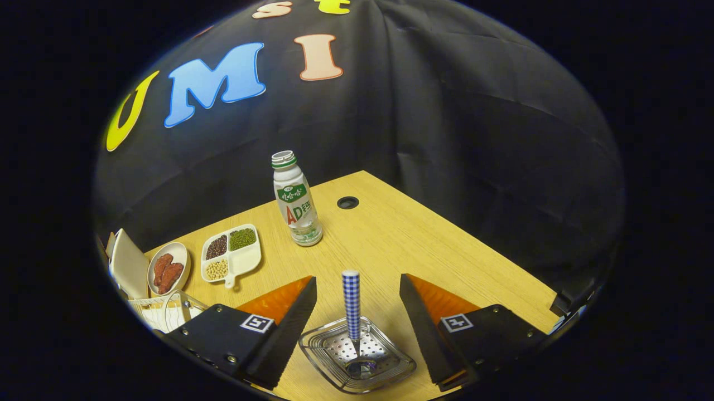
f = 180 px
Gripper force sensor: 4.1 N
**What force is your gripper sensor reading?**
My gripper force sensor reads 4.1 N.

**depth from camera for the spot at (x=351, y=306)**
Estimated at 11 cm.

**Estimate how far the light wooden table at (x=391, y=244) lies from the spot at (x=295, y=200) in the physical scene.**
Just about 20 cm.

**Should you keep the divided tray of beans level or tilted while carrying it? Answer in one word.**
Level

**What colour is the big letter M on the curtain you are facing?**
Light blue

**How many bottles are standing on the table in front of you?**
There is one bottle on the table.

